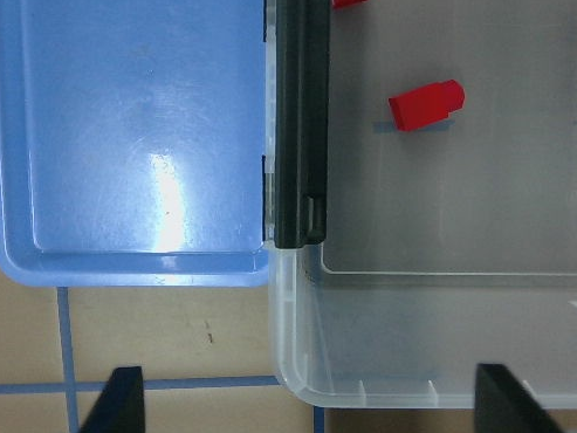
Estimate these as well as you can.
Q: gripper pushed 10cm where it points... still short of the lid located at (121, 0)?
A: yes
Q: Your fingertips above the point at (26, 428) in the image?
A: yes
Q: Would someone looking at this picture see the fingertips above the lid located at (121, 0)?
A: no
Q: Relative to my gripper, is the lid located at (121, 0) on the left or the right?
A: left
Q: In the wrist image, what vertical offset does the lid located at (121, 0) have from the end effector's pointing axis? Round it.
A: 18cm up
